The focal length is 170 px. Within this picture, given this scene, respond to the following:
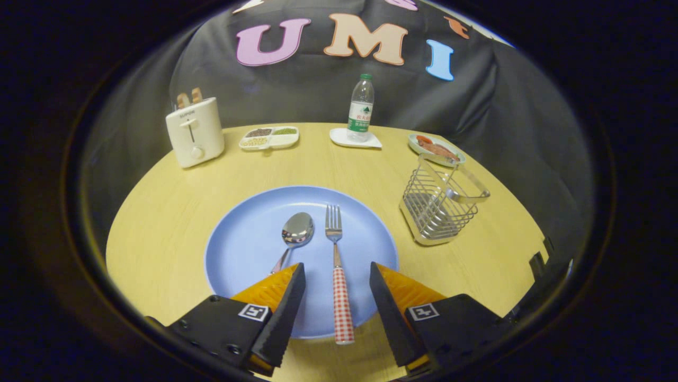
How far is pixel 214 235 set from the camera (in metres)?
0.151

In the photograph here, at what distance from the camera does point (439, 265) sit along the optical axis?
0.185 metres

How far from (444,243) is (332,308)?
185mm

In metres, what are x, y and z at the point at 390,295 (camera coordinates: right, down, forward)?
(0.029, 0.069, 0.088)

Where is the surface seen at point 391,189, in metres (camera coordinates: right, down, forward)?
(0.088, -0.018, 0.307)

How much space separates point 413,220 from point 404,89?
70.1 centimetres

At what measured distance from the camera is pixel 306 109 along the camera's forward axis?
0.609 meters

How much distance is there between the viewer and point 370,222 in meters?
0.202

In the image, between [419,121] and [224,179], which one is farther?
[419,121]

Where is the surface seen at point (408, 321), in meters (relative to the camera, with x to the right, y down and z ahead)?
(0.032, 0.068, 0.058)

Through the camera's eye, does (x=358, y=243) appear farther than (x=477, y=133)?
No

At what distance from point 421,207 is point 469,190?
0.239 m

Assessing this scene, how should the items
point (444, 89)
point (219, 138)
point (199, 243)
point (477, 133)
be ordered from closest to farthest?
point (199, 243) < point (219, 138) < point (444, 89) < point (477, 133)

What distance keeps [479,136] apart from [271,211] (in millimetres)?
1163

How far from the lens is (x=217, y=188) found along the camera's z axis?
25.3 cm

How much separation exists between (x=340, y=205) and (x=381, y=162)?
0.698ft

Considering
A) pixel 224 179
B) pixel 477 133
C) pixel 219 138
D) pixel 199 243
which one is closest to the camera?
pixel 199 243

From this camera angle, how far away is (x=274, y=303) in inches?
3.05

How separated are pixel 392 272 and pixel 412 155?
41.9 cm

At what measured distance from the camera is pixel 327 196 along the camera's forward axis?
0.232 meters

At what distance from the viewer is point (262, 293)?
87mm

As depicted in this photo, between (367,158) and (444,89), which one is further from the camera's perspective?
(444,89)

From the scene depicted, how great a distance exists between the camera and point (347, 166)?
1.162 ft
